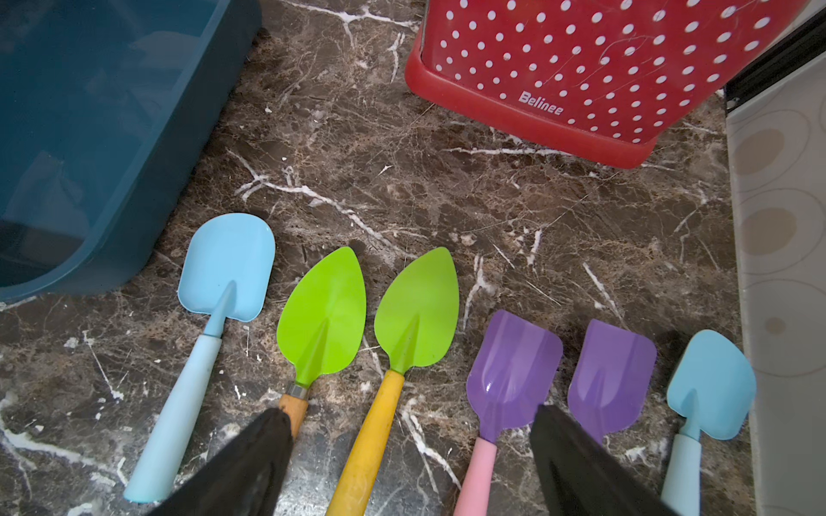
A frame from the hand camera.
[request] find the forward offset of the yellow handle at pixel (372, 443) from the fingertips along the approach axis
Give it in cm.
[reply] 7.3 centimetres
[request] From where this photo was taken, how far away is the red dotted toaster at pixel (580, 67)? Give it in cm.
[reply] 24.0 centimetres
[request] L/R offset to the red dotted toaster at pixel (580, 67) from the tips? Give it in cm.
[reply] 13.8 centimetres to the right
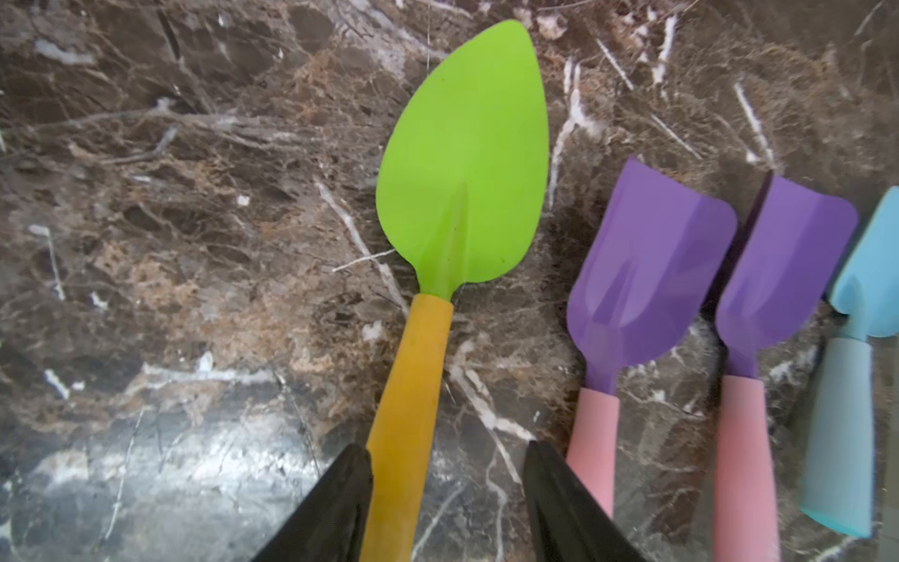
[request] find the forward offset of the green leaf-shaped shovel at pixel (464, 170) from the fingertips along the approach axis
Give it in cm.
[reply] 7.9 centimetres
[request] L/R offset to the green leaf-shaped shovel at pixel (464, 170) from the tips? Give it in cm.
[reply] 0.6 centimetres to the right
